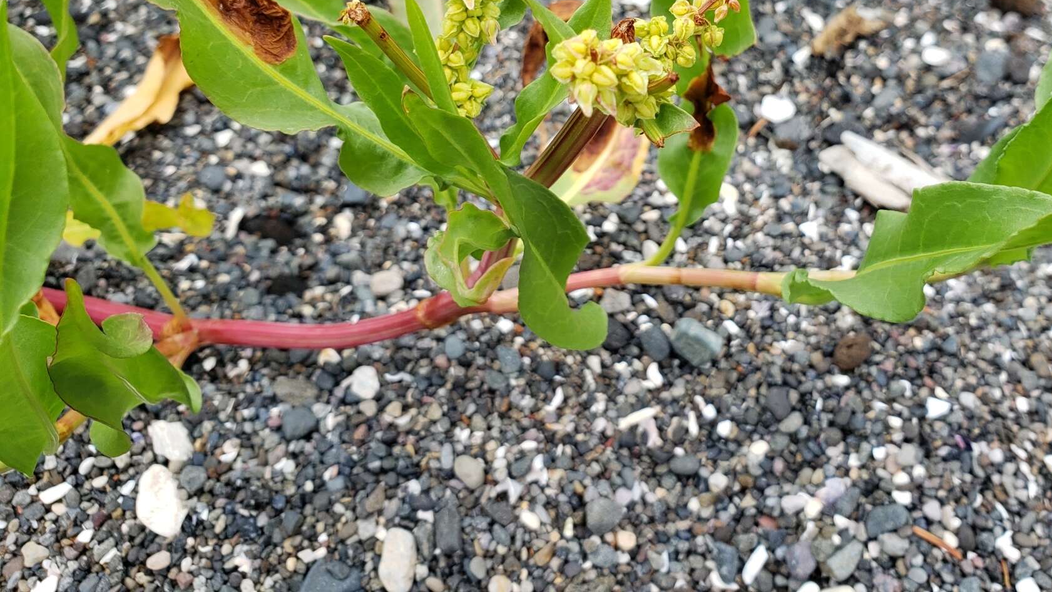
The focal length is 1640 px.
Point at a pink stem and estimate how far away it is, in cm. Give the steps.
Location: (413, 316)
Edges: (54, 306), (782, 275)
Apparent size = sqrt((782 - 54)^2 + (306 - 275)^2) = 729 px
True size: about 12.6 cm
Distance from the camera = focal length * true size / apparent size = 1640 * 12.6 / 729 = 28.3 cm
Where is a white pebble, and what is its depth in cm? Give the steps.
Location: (161, 502)
Edges: (151, 467), (168, 537)
Apparent size = sqrt((168 - 151)^2 + (537 - 467)^2) = 72 px
True size: about 1.2 cm
Distance from the camera = focal length * true size / apparent size = 1640 * 1.2 / 72 = 27.3 cm
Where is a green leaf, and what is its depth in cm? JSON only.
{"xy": [970, 240], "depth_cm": 23.0}
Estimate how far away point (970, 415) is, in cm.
29.6
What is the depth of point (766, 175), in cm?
33.5
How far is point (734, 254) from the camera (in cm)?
31.7
